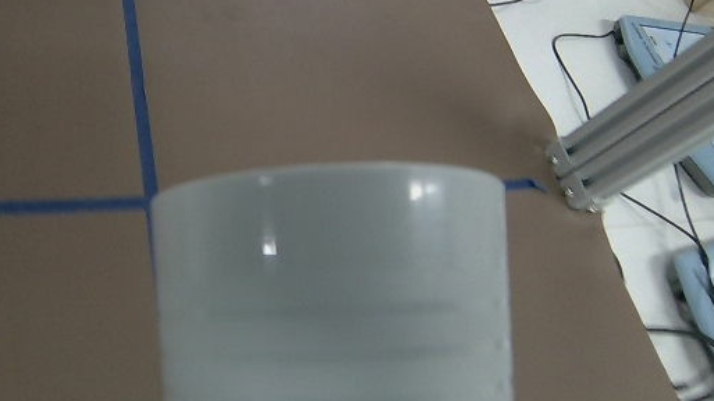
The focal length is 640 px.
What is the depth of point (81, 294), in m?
0.386
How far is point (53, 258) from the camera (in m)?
0.392
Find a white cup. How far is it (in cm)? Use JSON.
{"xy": [334, 297], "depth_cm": 9.9}
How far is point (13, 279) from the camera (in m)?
0.376
